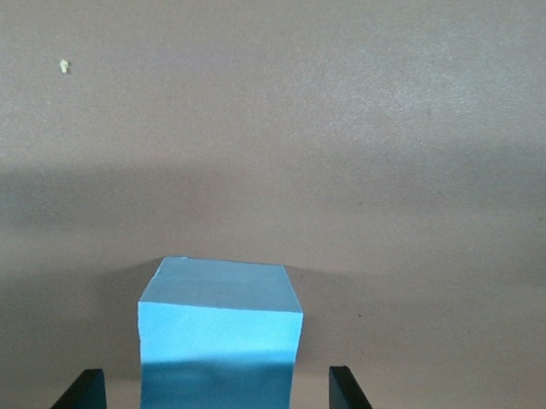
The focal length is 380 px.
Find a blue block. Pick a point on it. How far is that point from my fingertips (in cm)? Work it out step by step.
Where the fingertips would meet: at (217, 375), depth ≈ 16.4 cm
Blue block: at (218, 353), depth ≈ 13.6 cm
Forward = object depth − fingertip depth = 13.6 − 16.4 = -2.8 cm
Right of the fingertips ≈ 0.2 cm
Down from the fingertips ≈ -1.8 cm
Total distance = √(forward² + right² + down²) = √((-2.8)² + 0.2² + (-1.8)²) = 3.3 cm
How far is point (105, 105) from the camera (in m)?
0.176
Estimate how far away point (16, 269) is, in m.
0.193
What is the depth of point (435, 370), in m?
0.215
